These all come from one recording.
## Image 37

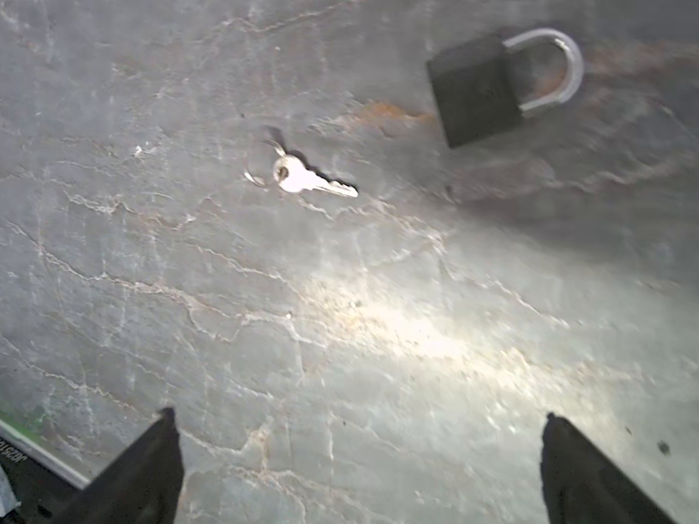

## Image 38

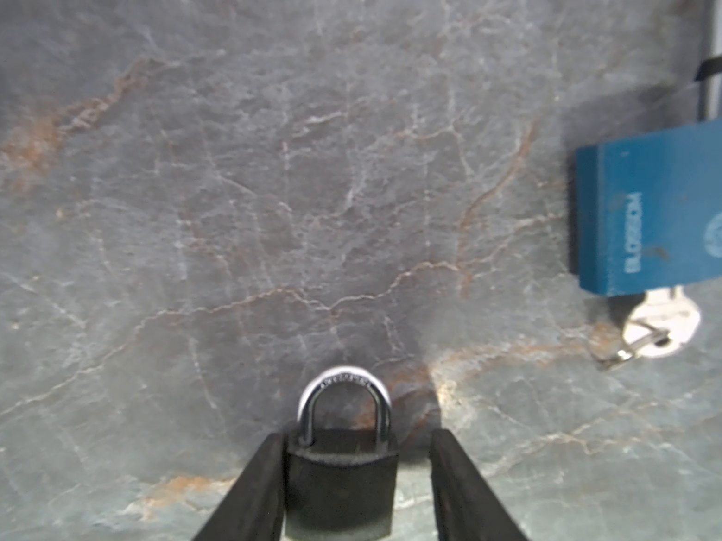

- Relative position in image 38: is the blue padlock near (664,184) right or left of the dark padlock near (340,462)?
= right
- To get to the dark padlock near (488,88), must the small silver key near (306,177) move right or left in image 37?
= right
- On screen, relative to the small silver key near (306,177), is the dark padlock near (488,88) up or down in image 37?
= up
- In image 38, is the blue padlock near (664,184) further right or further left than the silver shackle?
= right
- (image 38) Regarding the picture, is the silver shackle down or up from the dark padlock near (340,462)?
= up
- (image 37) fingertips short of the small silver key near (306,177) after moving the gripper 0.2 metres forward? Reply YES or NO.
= NO.
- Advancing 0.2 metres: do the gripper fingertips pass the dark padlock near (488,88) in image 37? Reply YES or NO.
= YES.
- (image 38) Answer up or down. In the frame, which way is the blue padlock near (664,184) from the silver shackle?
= up
